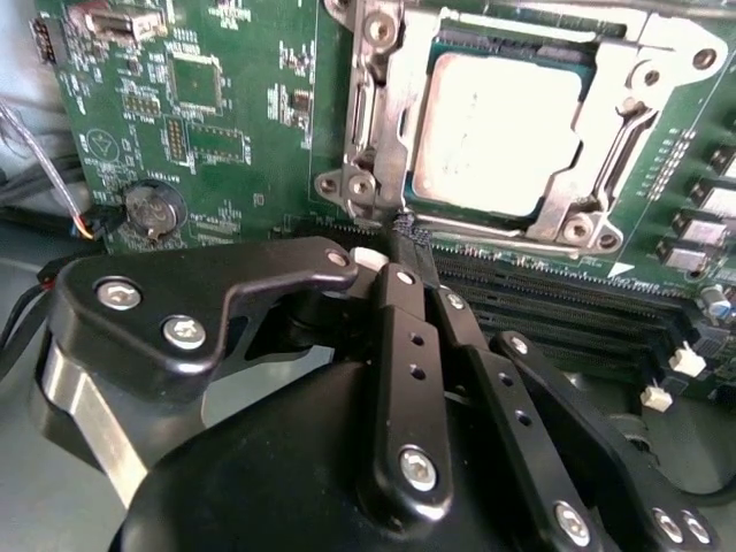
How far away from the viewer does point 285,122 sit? 14.5 cm
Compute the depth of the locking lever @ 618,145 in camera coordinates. 12.5 cm
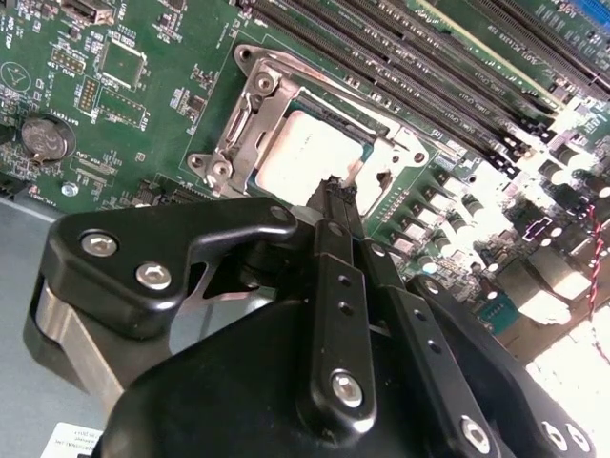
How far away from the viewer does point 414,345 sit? 8.1 cm
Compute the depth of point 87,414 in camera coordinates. 13.7 cm
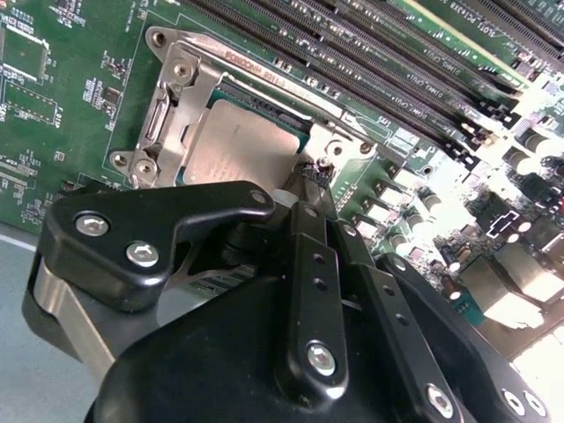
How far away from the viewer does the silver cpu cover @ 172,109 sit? 13.8 cm
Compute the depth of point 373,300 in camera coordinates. 8.8 cm
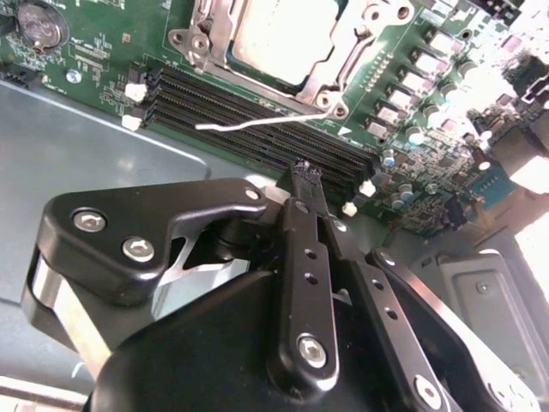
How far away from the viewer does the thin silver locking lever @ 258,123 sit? 19.9 cm
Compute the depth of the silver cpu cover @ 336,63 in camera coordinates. 16.6 cm
